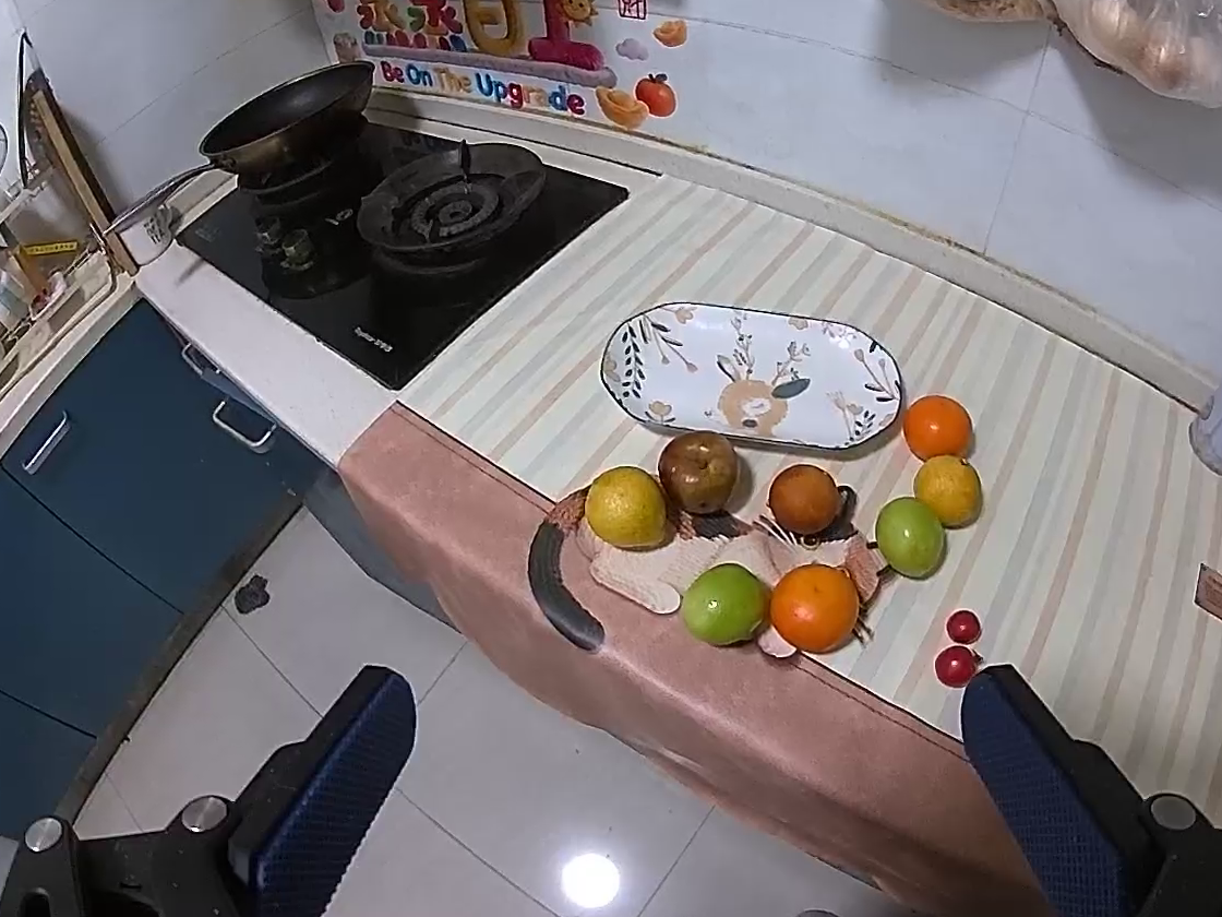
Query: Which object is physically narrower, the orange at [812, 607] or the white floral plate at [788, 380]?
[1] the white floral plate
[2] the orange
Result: 2
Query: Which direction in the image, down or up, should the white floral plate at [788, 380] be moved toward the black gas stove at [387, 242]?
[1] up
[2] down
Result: 1
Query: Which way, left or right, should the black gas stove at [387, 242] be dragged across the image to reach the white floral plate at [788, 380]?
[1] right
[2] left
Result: 1
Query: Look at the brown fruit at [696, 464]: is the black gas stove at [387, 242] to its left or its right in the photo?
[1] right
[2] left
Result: 2
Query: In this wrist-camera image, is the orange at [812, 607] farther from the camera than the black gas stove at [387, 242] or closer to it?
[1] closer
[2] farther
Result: 1
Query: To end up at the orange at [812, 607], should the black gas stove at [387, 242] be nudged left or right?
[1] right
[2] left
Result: 1
